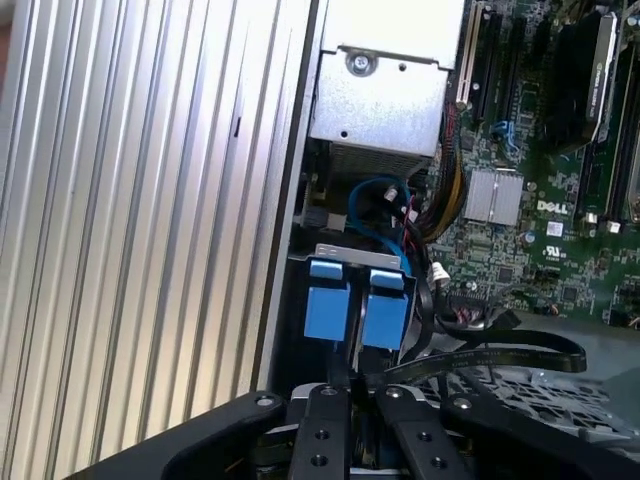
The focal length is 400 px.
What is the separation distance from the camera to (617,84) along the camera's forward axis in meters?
0.314

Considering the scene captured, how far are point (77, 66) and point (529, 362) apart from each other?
1.380 feet

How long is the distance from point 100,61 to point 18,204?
0.151 m

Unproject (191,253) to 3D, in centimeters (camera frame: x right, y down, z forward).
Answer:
(-11.7, 0.8, 35.8)

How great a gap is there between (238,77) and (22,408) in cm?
36.0

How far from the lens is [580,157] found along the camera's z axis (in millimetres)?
331

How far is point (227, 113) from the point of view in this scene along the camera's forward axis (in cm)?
35.7

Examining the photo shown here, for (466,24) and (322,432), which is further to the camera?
(466,24)

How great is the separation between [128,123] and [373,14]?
0.858 ft

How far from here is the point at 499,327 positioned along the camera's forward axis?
31.2 cm

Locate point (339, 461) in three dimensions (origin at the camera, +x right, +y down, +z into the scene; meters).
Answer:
(0.004, 0.044, 0.080)

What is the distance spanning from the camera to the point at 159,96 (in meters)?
0.356

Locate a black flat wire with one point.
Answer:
(480, 356)

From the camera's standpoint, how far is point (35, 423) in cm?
35.6

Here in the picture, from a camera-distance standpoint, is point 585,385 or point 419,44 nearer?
point 419,44

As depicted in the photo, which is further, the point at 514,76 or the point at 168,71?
the point at 168,71

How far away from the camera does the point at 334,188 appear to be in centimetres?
27.4

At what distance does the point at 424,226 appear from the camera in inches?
10.86
